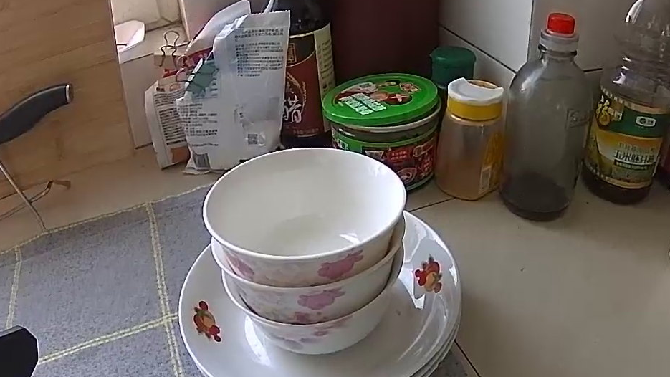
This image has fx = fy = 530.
Query: width of the jar near (x=469, y=157) more than 10 cm? (yes/no)
Result: No
Query: As seen in the frame, should the bamboo cutting board near (x=11, y=21) be carried up or down to reach the jar near (x=469, y=157)?
Result: Down
Query: how far and which way, in camera directions (left/right, up/down, forward/back), is the white bowl near (x=294, y=218) from the plate near (x=222, y=338)?
Result: 4.9 cm right / 7.6 cm up / 0.6 cm back
Query: Tell me whether the jar near (x=469, y=157) is left or right of the bamboo cutting board near (x=11, y=21) in the image.
Result: Right
